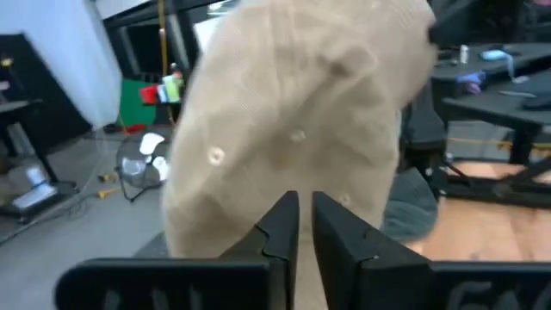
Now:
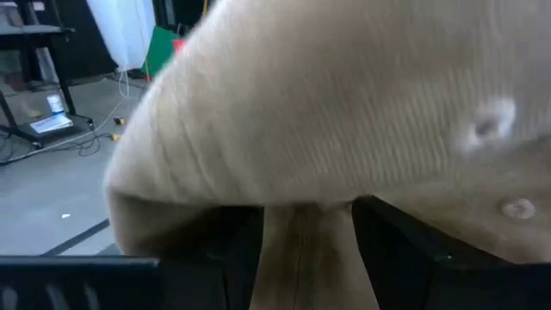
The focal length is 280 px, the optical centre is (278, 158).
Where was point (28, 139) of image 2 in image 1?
[14, 216]
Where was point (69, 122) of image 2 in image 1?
[53, 190]
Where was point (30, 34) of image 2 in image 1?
[0, 114]
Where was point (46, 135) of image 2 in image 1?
[32, 209]
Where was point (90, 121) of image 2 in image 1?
[74, 185]
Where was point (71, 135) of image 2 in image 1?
[57, 203]
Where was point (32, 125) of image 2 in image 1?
[15, 202]
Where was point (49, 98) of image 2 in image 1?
[29, 171]
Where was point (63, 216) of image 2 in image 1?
hidden
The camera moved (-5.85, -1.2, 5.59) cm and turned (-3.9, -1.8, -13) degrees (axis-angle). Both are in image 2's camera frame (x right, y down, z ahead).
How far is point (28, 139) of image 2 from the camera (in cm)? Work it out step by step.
In image 1: (14, 216)
Lens distortion: small
With the camera's turn undone = (14, 216) rotated by (3.9, 1.8, 13) degrees = (27, 138)
Parallax in x = 27 - 28 = -1 px, too small to triangulate
Depth ≈ 275.5 cm
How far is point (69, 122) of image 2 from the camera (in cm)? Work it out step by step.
In image 1: (53, 190)
Lens distortion: small
With the camera's turn undone = (53, 190) rotated by (3.9, 1.8, 13) degrees = (68, 121)
Parallax in x = 68 - 69 = -1 px, too small to triangulate
Depth ≈ 295.7 cm
